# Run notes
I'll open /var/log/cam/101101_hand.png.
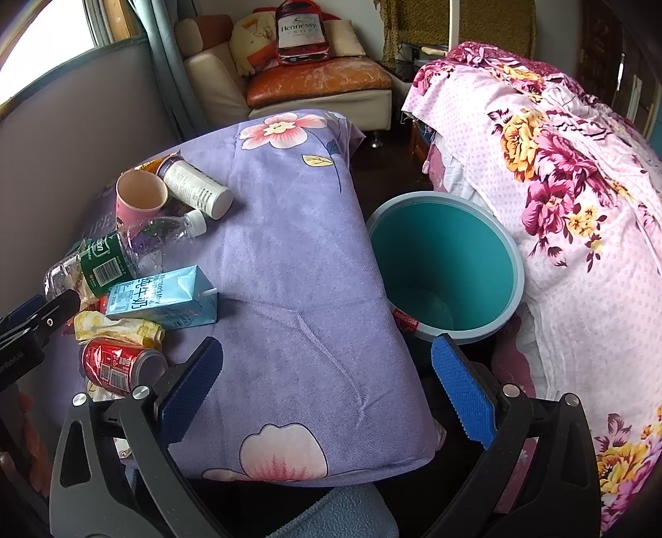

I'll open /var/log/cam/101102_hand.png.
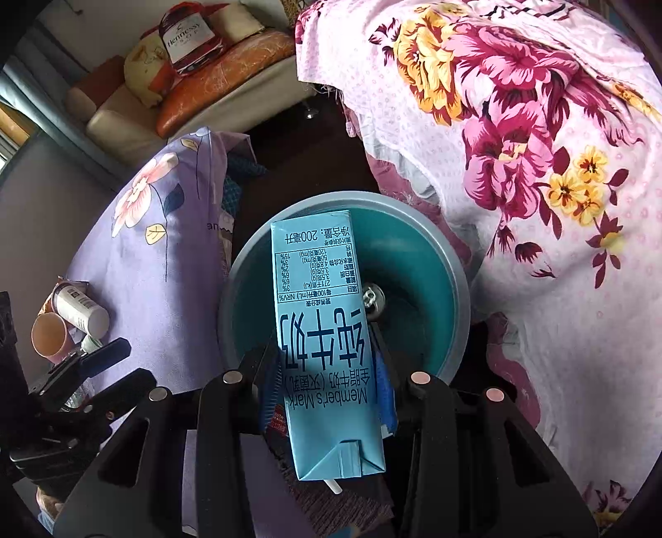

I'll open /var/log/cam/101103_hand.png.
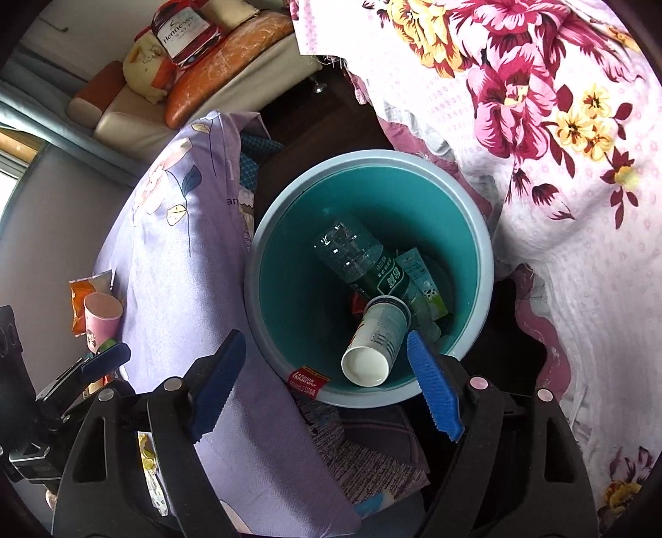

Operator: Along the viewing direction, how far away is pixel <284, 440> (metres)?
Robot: 0.162
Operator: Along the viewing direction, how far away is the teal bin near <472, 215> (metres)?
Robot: 0.174
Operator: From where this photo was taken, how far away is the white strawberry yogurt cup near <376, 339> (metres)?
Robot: 0.210
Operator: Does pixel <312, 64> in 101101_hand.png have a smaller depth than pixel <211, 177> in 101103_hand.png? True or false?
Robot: false
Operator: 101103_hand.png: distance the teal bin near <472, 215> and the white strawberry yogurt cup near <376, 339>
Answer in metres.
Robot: 0.130
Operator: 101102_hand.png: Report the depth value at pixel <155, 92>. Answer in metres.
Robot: 0.795
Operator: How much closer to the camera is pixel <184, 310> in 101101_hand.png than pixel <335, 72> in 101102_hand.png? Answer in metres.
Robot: 0.132
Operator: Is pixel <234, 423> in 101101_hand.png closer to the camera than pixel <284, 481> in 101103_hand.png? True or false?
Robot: false
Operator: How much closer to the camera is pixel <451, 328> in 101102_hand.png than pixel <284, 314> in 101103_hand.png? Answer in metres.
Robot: 0.093
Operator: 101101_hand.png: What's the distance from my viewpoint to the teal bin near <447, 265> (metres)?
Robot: 0.446
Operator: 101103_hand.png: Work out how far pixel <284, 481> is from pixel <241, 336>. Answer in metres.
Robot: 0.131
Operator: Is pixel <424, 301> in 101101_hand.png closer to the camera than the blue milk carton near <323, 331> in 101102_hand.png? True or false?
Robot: false
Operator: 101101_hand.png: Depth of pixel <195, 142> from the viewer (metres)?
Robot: 0.452
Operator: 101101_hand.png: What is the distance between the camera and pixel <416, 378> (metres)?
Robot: 0.190
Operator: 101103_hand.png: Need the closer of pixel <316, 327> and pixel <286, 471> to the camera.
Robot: pixel <286, 471>
